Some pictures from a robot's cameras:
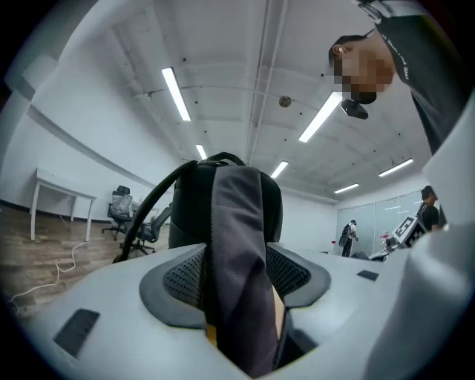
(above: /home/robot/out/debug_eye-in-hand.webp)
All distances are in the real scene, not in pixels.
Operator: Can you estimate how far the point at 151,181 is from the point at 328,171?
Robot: About 703 cm.
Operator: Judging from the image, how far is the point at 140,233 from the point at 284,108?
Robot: About 382 cm.
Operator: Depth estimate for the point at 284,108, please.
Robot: About 226 cm.
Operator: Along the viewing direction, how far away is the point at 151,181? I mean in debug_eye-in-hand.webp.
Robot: About 325 cm.
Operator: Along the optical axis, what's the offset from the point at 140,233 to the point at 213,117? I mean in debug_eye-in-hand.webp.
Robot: About 141 cm.
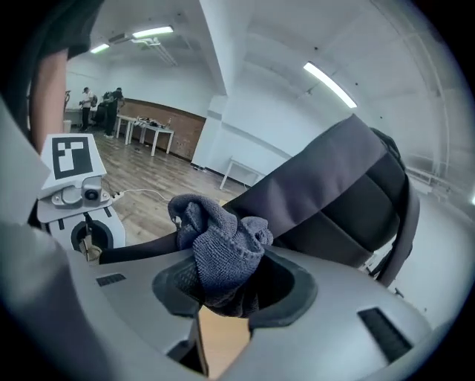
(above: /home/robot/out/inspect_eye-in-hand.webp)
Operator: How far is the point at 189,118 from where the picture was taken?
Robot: About 283 cm.
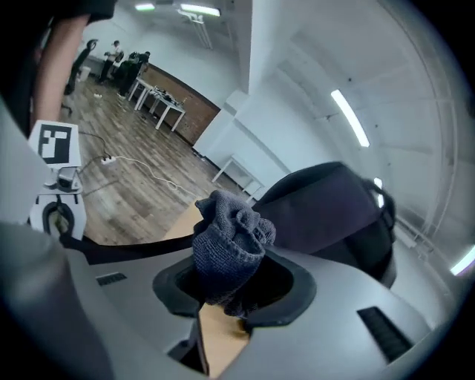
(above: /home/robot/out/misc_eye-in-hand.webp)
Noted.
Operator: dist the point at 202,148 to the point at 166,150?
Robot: About 117 cm.
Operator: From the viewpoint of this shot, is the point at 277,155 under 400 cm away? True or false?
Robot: True.
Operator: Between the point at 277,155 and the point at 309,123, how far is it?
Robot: About 132 cm.
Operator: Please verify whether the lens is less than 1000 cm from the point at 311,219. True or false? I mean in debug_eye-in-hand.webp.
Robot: True.
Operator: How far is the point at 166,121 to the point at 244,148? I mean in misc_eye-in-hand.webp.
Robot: About 258 cm.
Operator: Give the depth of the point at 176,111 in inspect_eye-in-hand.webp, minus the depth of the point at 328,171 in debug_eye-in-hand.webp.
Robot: -147 cm.
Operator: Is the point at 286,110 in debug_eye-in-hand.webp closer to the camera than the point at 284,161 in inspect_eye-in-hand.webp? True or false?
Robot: True.
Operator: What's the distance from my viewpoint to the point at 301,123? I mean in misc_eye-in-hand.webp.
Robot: About 258 cm.
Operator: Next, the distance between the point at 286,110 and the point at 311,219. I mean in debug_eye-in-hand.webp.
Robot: About 486 cm.
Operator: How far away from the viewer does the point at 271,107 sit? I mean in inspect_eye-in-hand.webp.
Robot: About 260 cm.
